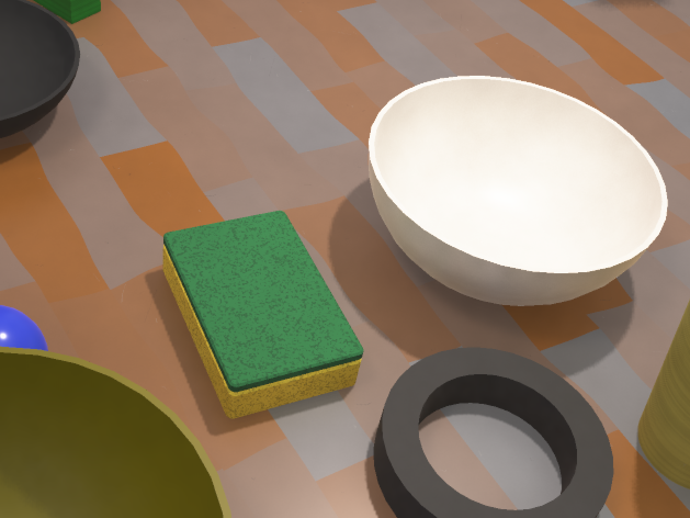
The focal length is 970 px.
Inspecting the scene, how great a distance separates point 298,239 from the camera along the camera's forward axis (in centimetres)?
52.5

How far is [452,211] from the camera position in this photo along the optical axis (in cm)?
59.8

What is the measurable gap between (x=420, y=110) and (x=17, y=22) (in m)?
0.274

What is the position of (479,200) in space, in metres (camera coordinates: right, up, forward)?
(0.084, 0.037, 0.607)

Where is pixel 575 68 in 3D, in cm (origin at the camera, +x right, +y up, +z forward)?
(17.5, 14.4, 74.3)

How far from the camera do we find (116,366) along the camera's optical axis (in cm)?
48.2

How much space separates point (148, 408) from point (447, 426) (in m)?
0.168

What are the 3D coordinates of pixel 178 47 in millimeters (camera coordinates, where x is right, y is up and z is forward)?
(-118, 150, 686)

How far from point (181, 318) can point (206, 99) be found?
0.196m

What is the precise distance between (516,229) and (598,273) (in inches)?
4.28

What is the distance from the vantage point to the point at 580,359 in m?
0.532

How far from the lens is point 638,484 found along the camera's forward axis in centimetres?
47.9

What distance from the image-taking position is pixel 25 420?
1.319ft

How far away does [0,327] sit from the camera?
1.393ft

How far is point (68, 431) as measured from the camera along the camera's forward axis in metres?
0.403

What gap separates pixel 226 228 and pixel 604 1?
0.460 m

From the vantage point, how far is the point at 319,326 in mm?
483
